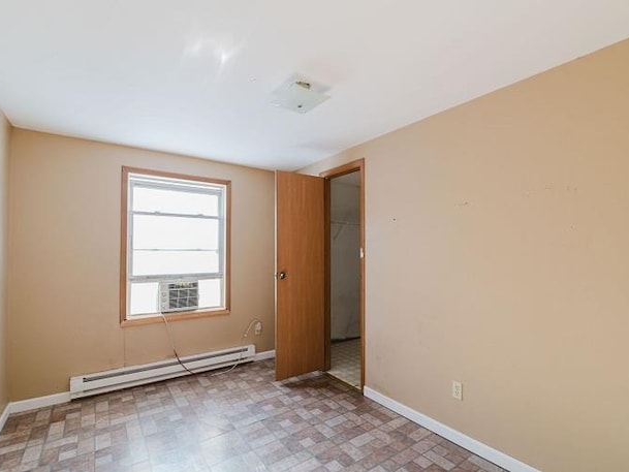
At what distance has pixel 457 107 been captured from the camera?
2211 mm

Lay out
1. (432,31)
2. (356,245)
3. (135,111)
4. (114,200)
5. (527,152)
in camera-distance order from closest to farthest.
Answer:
1. (432,31)
2. (527,152)
3. (135,111)
4. (114,200)
5. (356,245)

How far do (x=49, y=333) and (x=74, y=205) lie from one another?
112cm

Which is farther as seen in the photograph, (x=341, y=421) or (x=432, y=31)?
(x=341, y=421)

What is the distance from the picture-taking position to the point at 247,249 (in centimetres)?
382

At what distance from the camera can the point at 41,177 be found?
2.72 meters

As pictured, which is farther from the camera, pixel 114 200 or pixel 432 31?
pixel 114 200

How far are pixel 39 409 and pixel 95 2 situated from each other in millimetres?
3027

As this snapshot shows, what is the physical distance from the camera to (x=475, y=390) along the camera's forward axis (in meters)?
2.05

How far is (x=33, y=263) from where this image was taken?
2.66 m

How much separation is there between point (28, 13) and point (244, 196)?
2529 mm

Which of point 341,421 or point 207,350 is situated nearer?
point 341,421

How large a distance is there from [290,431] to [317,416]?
0.91 ft

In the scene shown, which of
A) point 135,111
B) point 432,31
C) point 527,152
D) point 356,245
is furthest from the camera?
point 356,245

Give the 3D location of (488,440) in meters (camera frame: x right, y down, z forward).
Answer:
(1.08, 1.27, 1.97)

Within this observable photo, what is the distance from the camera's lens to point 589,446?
1585mm

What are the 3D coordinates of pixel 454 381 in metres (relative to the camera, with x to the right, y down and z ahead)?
(0.96, 0.99, 2.17)

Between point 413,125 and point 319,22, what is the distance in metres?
1.35

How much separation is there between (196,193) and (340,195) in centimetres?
195

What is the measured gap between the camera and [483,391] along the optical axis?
201 cm

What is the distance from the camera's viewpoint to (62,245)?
2781 mm

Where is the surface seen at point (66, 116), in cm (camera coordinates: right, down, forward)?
(-188, -91, 240)

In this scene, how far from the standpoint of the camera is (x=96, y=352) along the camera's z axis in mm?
2889
